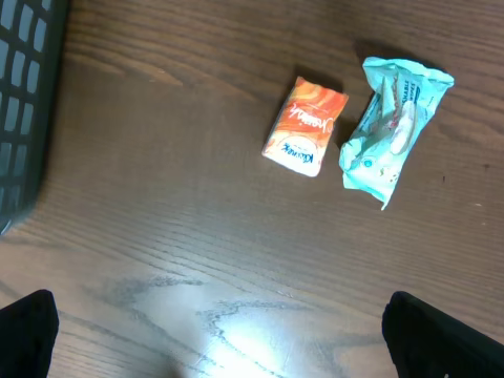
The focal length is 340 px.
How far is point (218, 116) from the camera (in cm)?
32.6
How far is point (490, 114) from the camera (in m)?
0.303
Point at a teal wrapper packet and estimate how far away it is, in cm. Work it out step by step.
Location: (408, 85)
Edge pixels: (346, 187), (414, 62)
Span in the image = √((414 − 346)² + (187 − 62)²) = 142 px
True span ≈ 11.6 cm
Depth = focal length × true span ÷ span in the image = 340 × 11.6 ÷ 142 = 27.8 cm
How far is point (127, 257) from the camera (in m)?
0.337
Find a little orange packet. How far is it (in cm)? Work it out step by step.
Location: (296, 145)
Edge pixels: (288, 167), (320, 86)
Span in the image = √((320 − 288)² + (167 − 86)²) = 87 px
True span ≈ 7.2 cm
Depth = focal length × true span ÷ span in the image = 340 × 7.2 ÷ 87 = 28.1 cm
